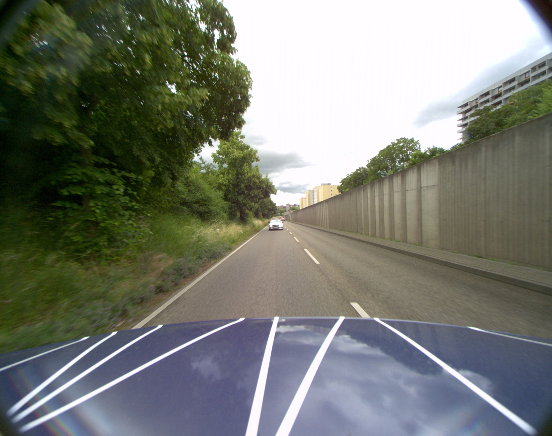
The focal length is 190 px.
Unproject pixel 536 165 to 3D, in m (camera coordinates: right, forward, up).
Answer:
(5.61, 4.19, 1.18)

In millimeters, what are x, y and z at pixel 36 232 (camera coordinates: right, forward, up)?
(-5601, 4505, -287)

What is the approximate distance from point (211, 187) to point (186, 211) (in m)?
6.37

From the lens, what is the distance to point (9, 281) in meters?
3.10

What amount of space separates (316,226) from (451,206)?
2112cm

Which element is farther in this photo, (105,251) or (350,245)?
(350,245)

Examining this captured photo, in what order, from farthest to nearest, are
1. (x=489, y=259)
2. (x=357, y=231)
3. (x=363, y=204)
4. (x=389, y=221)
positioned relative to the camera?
1. (x=357, y=231)
2. (x=363, y=204)
3. (x=389, y=221)
4. (x=489, y=259)

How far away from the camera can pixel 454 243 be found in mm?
6250

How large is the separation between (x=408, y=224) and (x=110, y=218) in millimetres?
10493

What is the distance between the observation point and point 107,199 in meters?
4.99

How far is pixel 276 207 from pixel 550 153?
197 ft

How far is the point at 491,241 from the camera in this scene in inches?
204

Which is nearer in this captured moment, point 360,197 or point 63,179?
point 63,179

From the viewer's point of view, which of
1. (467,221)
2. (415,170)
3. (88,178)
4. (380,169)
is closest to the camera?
(88,178)

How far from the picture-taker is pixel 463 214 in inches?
233

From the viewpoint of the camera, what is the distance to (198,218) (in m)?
13.4

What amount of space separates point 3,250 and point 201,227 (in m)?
7.84

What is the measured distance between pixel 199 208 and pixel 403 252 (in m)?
11.6

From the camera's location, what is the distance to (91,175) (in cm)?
457

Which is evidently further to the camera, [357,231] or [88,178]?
[357,231]

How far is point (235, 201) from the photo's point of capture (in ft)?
71.9

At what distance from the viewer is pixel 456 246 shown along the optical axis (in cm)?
619

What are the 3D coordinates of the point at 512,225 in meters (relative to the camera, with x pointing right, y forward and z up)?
(5.70, 4.69, -0.13)
